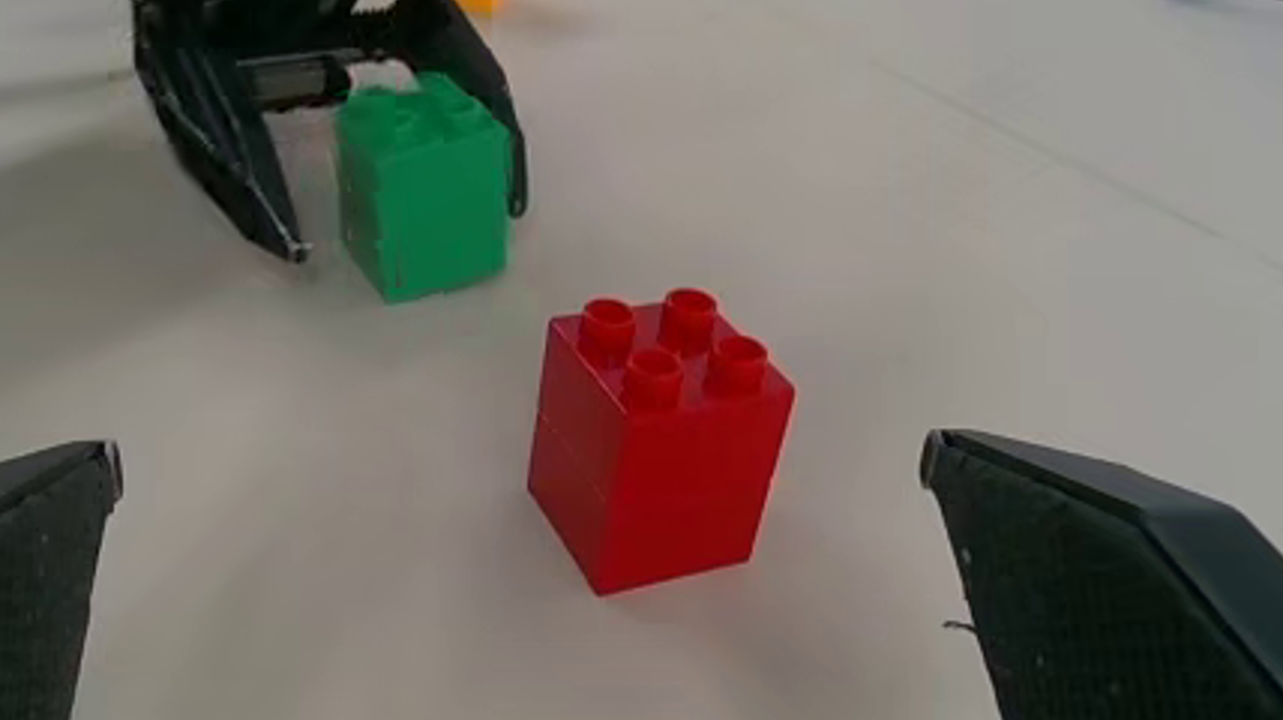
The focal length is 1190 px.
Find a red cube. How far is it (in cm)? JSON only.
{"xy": [660, 400], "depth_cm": 18.1}
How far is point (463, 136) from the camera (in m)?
0.261
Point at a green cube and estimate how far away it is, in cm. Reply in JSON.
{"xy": [421, 157], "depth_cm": 25.7}
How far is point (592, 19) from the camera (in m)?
0.470
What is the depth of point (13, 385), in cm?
24.7
